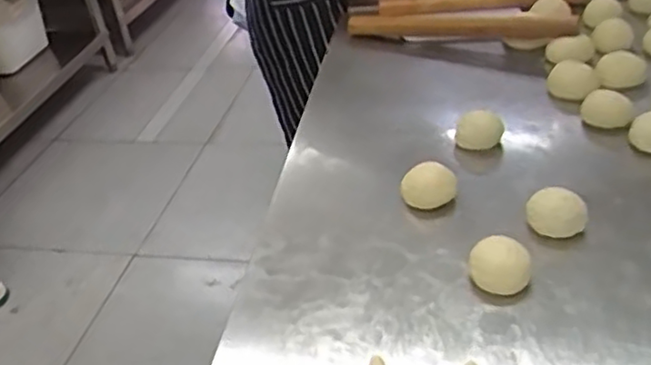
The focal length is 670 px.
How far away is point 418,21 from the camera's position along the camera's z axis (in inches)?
39.28

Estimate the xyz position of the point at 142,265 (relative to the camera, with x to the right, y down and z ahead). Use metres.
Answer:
(-0.523, 0.237, 1.925)

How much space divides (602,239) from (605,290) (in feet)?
0.187

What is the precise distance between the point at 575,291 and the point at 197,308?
1384mm

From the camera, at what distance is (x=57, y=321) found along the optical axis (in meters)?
1.814

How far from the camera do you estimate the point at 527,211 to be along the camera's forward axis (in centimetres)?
58.1

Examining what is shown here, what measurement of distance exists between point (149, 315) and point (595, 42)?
135.2cm

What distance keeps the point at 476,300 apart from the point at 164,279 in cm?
150.8

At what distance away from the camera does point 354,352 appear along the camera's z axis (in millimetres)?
495

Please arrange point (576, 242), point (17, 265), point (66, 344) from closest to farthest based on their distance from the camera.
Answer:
point (576, 242) → point (66, 344) → point (17, 265)

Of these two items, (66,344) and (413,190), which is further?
(66,344)

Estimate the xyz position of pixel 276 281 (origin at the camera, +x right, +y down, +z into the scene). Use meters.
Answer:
(-0.040, 0.082, 0.556)

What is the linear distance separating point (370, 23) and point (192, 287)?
110.0 cm

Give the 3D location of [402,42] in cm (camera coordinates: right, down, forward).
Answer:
(11.1, -20.3, 97.4)

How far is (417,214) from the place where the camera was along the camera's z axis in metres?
0.629

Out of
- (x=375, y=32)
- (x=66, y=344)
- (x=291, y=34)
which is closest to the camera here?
(x=375, y=32)

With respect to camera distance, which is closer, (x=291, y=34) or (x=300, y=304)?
(x=300, y=304)

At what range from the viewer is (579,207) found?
1.872 feet

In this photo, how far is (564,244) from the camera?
1.882 feet

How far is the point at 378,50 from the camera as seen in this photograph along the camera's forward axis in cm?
104.3

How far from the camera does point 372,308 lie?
0.520m

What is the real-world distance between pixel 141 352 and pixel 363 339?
4.280 ft
